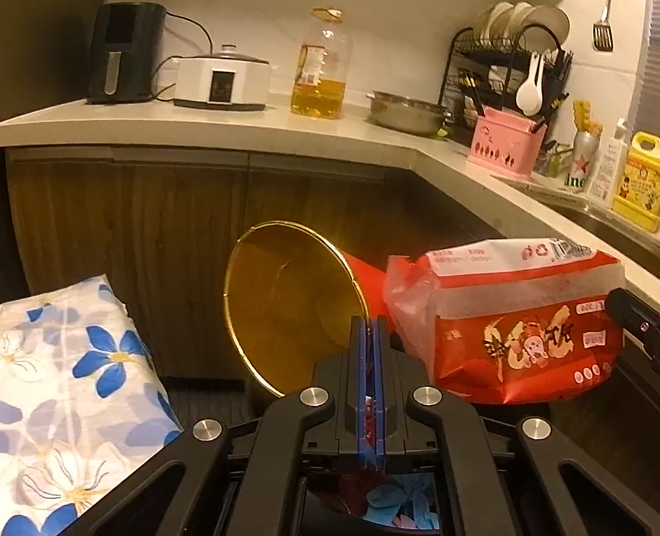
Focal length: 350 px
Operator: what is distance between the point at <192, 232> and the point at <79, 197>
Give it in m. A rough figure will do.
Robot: around 0.28 metres
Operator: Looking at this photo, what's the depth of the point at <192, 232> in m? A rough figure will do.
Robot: around 0.71 metres
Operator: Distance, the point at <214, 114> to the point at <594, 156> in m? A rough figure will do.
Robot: around 1.00 metres
